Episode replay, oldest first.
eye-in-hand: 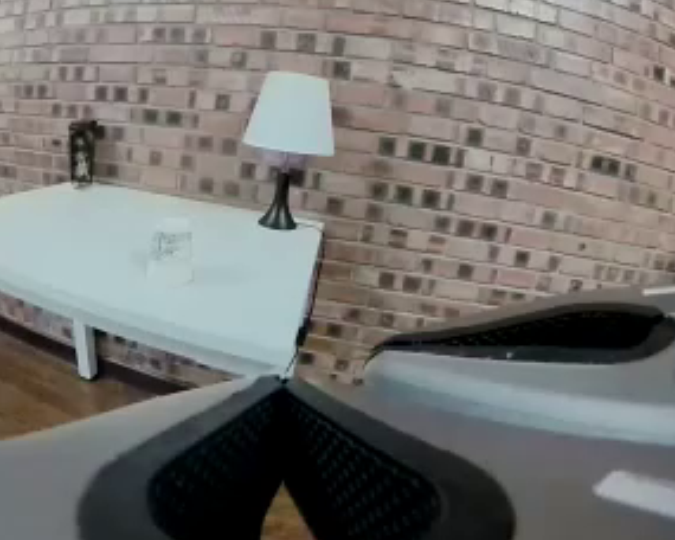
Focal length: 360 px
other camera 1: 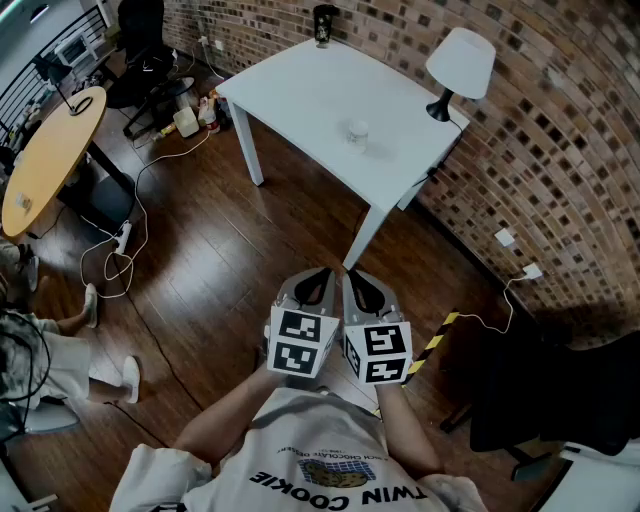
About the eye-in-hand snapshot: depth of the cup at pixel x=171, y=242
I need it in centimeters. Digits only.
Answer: 48.0
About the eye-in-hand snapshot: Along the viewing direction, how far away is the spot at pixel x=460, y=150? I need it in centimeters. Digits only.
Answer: 92.0
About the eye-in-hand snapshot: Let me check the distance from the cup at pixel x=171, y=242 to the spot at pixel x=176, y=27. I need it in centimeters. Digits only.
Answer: 75.4
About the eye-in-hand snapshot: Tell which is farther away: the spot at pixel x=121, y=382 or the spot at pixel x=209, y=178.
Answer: spot at pixel x=121, y=382
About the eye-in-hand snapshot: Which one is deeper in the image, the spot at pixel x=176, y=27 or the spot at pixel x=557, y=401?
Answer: spot at pixel x=176, y=27
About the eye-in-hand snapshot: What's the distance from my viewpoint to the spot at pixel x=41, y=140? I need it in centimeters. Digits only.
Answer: 91.7
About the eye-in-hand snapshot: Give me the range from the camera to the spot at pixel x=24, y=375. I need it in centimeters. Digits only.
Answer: 109.2
